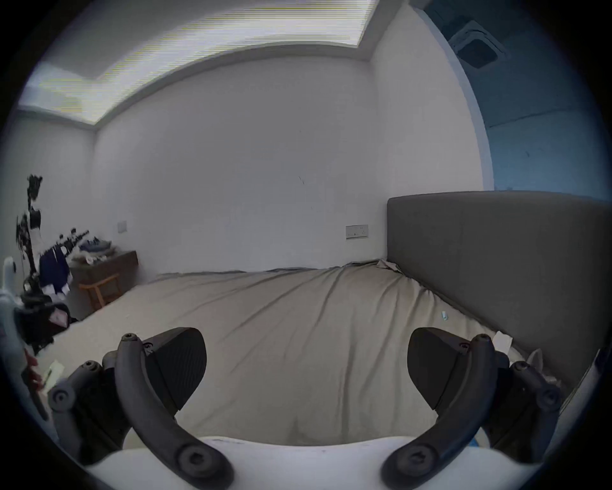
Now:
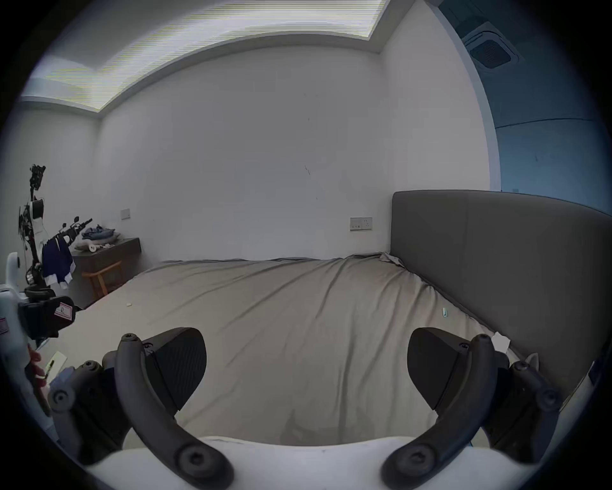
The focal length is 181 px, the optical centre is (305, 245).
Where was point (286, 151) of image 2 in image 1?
[281, 161]
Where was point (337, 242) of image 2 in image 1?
[334, 251]
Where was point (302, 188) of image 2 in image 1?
[298, 198]
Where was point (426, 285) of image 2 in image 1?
[424, 290]
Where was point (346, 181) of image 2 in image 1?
[340, 189]
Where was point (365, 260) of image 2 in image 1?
[362, 267]
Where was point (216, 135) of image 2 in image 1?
[212, 147]
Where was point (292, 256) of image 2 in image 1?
[289, 266]
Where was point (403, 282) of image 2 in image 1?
[401, 287]
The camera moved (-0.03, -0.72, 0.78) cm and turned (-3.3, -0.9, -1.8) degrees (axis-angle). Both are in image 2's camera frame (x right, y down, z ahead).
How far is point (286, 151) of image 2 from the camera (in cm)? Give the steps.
In image 1: (281, 161)
Lens distortion: too large to triangulate
Depth ≈ 115.4 cm
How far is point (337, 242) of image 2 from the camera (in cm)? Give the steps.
In image 1: (334, 251)
Lens distortion: small
With the camera's turn undone = (334, 251) rotated by (3.3, 0.9, 1.8) degrees = (337, 242)
Shift in x = 337 − 337 = 0 px, too small to triangulate
Depth ≈ 133.6 cm
